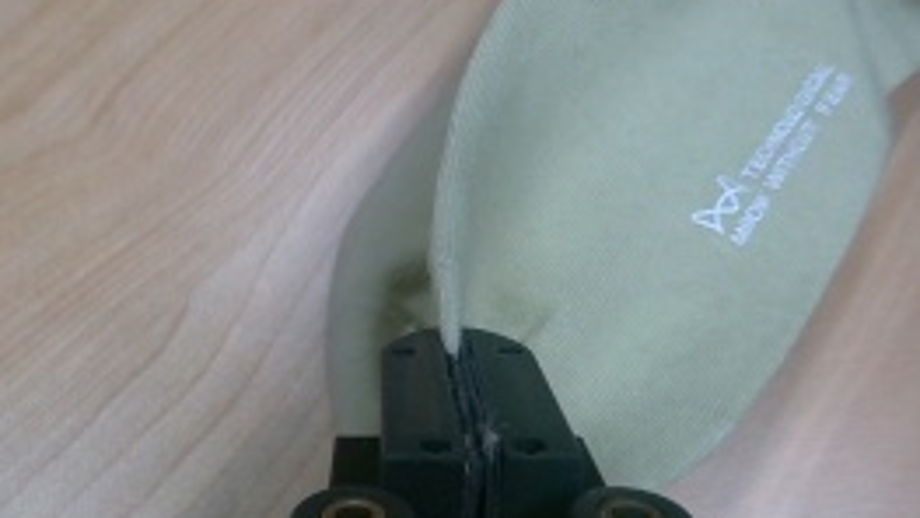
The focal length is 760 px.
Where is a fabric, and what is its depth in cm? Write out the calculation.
Pixel: (666, 176)
Opposite edges: (470, 60), (826, 283)
Span in the image = √((826 − 470)² + (283 − 60)²) = 420 px
Actual span ≈ 7.3 cm
Depth = focal length × actual span / span in the image = 760 × 7.3 / 420 = 13.2 cm
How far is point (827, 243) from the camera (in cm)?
13.5
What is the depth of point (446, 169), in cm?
11.6
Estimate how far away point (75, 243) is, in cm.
16.2
